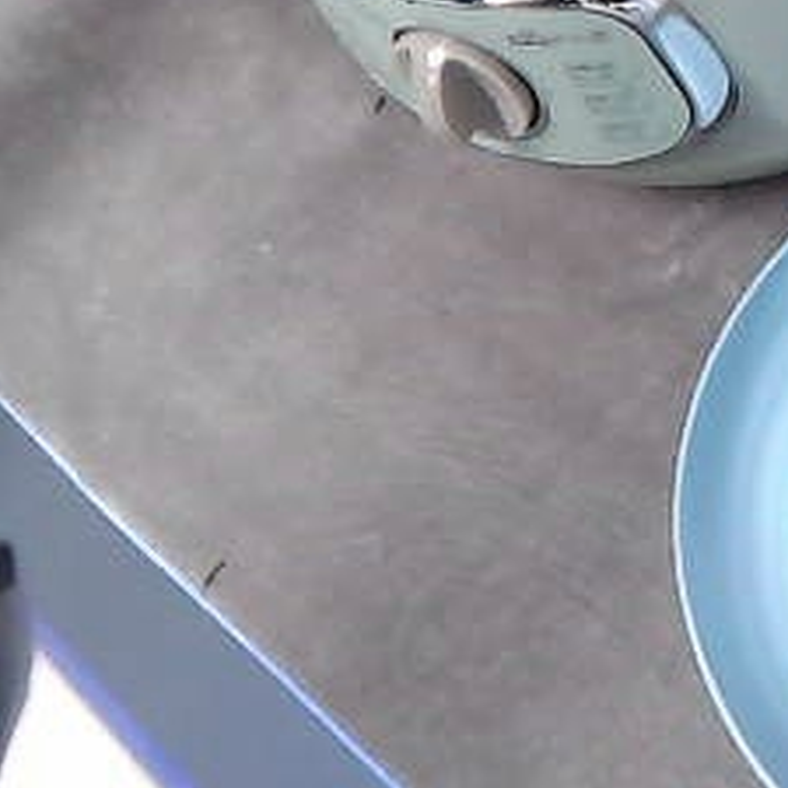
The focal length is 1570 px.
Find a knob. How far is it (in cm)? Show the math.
Pixel: (467, 92)
Opposite edges: (400, 67), (538, 119)
Size in pixels = √((538 - 400)² + (119 - 67)²) = 147 px
Actual size ≈ 3.7 cm
Distance from the camera = focal length · actual size / size in pixels = 1570 · 3.7 / 147 = 39.5 cm
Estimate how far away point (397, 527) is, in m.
0.444
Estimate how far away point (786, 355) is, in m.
0.405
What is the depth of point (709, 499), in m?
0.392
